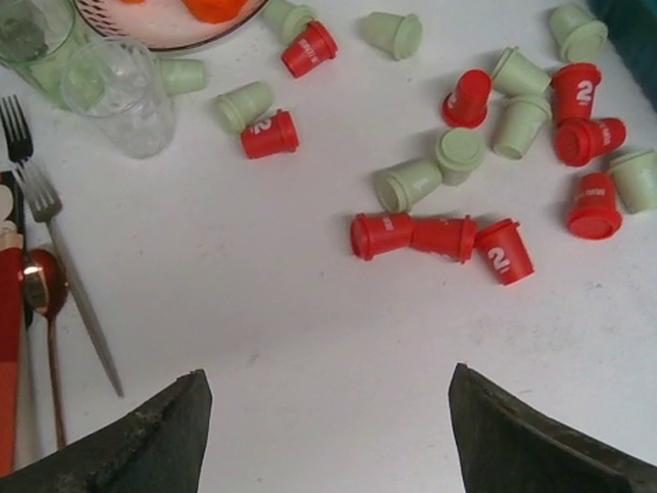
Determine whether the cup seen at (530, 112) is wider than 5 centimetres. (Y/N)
N
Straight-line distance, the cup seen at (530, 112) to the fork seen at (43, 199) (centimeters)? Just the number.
41
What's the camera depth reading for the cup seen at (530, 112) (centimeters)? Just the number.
41
